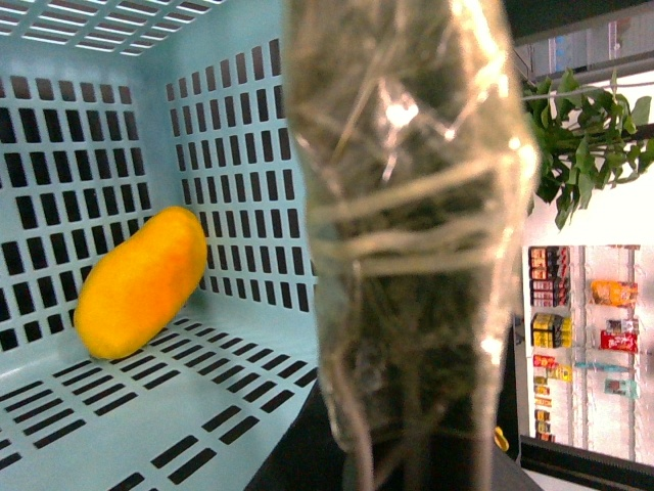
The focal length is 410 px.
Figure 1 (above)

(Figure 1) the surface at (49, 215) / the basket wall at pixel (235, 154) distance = 5.2 inches
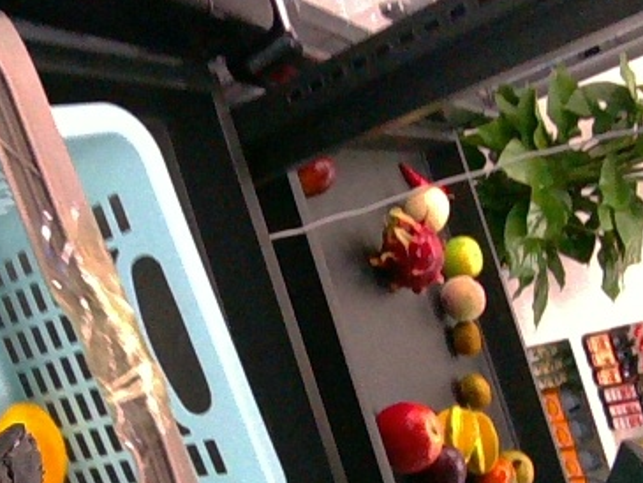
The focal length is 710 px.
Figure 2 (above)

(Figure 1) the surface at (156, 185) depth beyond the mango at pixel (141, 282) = 1.8 inches
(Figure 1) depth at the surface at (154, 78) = 12.1 inches
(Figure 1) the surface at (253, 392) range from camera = 9.6 inches
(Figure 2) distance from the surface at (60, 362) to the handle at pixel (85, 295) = 12.2 inches
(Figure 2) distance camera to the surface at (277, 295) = 29.2 inches
